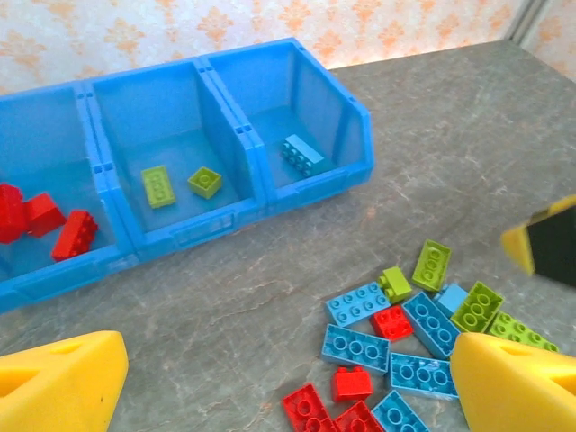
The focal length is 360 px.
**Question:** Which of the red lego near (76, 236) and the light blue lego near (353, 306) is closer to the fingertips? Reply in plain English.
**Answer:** Closer one's the light blue lego.

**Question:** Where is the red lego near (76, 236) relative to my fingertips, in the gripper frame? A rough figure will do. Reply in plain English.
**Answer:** Using the gripper's own axes, the move from the fingertips to the red lego near (76, 236) is 24 cm to the left, 12 cm down and 27 cm forward.

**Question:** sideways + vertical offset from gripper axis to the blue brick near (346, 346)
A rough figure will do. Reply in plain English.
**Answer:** The sideways and vertical offset from the gripper's axis to the blue brick near (346, 346) is 6 cm to the right and 20 cm down.

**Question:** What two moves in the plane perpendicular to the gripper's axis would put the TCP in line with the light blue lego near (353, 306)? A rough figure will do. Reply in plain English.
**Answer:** Move 7 cm to the right and 18 cm down.

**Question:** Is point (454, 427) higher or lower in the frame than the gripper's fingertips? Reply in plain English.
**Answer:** In the frame, point (454, 427) appears lower than the gripper's fingertips.

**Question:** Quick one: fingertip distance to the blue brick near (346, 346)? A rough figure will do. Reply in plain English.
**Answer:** 28 cm.

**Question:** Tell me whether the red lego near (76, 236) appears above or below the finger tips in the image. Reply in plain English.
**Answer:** The red lego near (76, 236) appears above the finger tips in the image.

